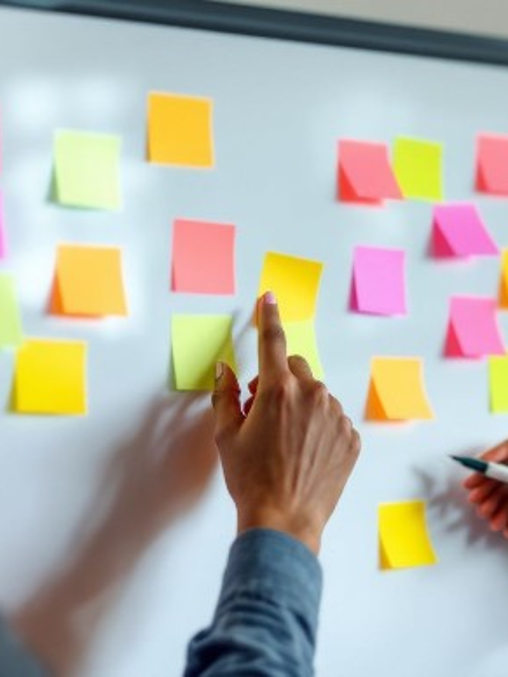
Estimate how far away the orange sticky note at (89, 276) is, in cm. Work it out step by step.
Endpoints: (50, 295), (126, 295)
Actual size ≈ 6.2 cm
Size in the image = 126 - 50 = 76 px
Focal length ≈ 1110 px
Depth = focal length · actual size / size in the image = 1110 · 6.2 / 76 = 90.6 cm
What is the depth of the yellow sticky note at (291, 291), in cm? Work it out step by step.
Endpoints: (294, 256), (283, 321)
Actual size ≈ 6.0 cm
Size in the image = √((294 - 283)² + (321 - 256)²) = 66 px
Depth = focal length · actual size / size in the image = 1110 · 6.0 / 66 = 100.9 cm
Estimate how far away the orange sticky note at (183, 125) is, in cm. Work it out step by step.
Endpoints: (180, 94), (180, 167)
Actual size ≈ 6.3 cm
Size in the image = 167 - 94 = 73 px
Depth = focal length · actual size / size in the image = 1110 · 6.3 / 73 = 95.8 cm
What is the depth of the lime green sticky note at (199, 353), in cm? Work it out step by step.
Endpoints: (203, 314), (203, 391)
Actual size ≈ 6.6 cm
Size in the image = 391 - 314 = 77 px
Depth = focal length · actual size / size in the image = 1110 · 6.6 / 77 = 95.1 cm
